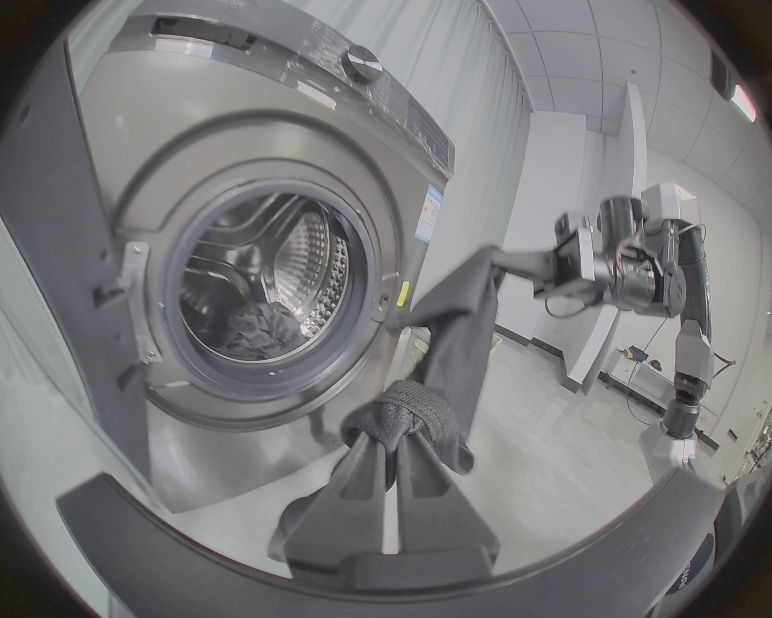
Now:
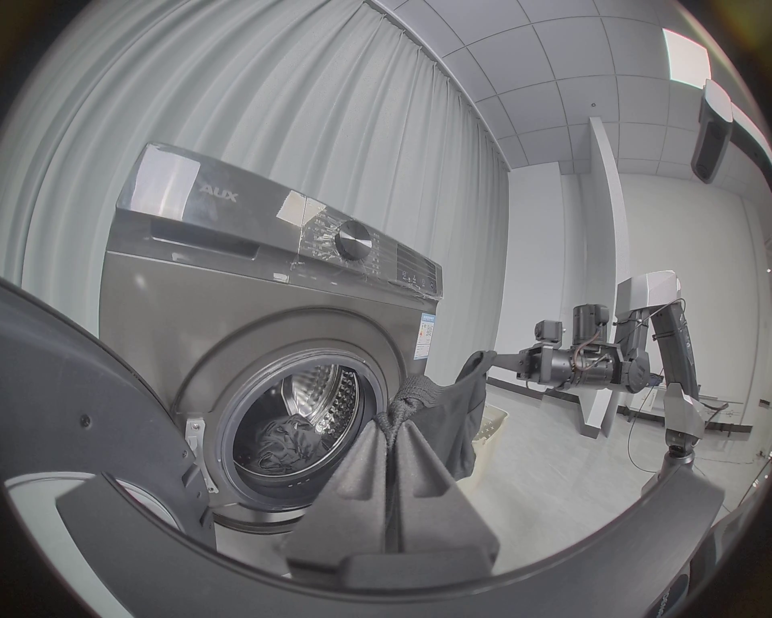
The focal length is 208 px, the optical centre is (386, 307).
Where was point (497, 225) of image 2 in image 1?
[512, 160]
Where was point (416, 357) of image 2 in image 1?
[417, 236]
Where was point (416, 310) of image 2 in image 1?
[423, 177]
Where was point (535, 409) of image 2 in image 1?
[519, 354]
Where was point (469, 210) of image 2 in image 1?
[485, 135]
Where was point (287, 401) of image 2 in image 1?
[268, 289]
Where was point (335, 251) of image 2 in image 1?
[340, 66]
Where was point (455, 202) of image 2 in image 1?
[471, 122]
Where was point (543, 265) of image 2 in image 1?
[552, 212]
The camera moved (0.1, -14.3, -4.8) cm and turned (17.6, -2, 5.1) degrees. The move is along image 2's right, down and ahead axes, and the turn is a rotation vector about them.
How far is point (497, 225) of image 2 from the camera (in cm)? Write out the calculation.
Match in image 1: (512, 160)
Lens distortion: too large to triangulate
Depth: about 205.7 cm
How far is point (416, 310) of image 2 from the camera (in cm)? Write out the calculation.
Match in image 1: (423, 177)
Lens distortion: too large to triangulate
Depth: about 46.0 cm
